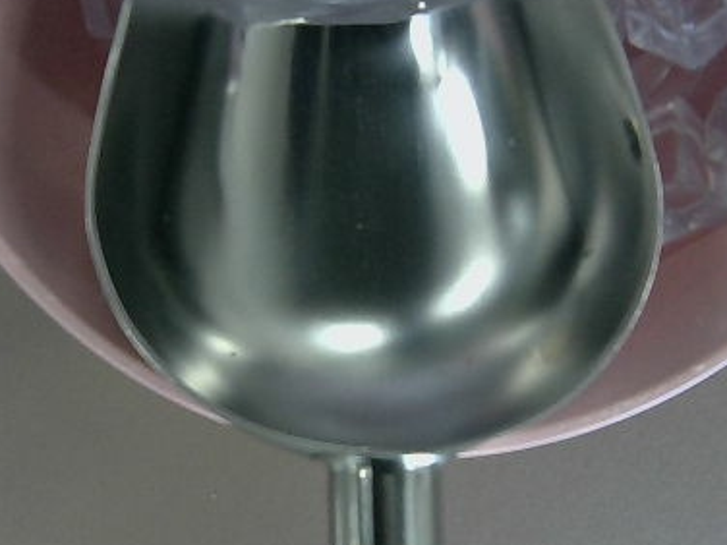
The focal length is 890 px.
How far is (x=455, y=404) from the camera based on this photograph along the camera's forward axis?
0.454 feet

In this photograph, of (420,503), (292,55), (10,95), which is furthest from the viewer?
(10,95)

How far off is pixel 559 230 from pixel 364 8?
5.3 cm

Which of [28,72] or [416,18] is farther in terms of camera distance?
[28,72]

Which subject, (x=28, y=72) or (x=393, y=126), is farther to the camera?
(x=28, y=72)

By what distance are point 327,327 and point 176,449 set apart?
0.478 feet

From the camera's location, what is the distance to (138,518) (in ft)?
0.902

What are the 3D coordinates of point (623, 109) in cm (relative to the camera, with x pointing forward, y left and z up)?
(15.8, -4.5, 2.8)

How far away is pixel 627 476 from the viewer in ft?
0.914

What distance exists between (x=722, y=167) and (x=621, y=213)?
0.192 ft

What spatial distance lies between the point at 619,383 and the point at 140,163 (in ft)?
0.321

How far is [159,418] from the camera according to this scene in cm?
26.9

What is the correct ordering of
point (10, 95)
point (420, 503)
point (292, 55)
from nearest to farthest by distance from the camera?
point (420, 503)
point (292, 55)
point (10, 95)

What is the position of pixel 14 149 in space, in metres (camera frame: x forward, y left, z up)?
(0.177, 0.070, 0.025)

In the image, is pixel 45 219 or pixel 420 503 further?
pixel 45 219

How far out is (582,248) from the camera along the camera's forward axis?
0.487ft

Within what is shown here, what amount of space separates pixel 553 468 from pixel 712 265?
0.111m

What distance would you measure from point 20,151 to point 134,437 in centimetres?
11.9

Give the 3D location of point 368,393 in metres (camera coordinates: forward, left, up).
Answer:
(0.139, -0.001, -0.019)

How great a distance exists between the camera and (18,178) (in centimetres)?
17.4

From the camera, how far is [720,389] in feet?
0.900

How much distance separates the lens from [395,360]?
0.462ft

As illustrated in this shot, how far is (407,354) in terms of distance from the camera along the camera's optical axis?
0.141 metres
